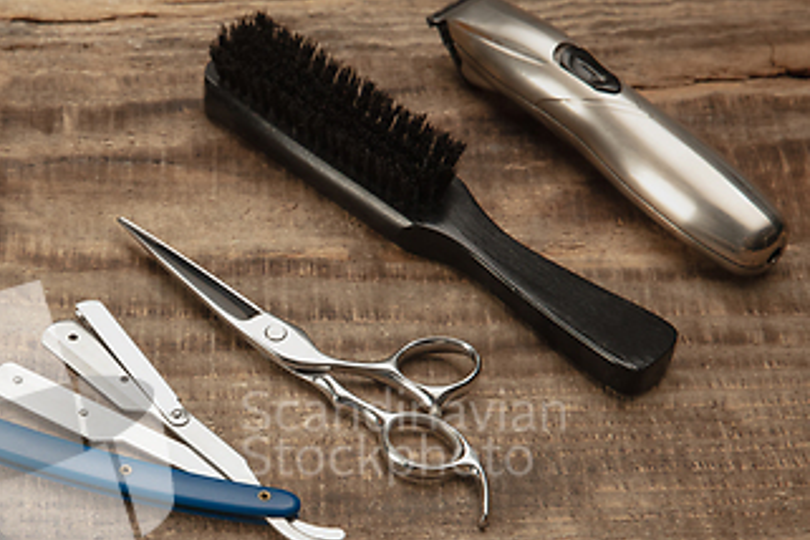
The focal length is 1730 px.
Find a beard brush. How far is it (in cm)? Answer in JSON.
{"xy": [417, 195], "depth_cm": 62.5}
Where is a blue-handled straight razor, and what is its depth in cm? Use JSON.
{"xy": [94, 463], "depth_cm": 57.2}
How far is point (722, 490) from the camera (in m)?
0.578
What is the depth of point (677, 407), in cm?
59.7
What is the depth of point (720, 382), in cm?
60.4
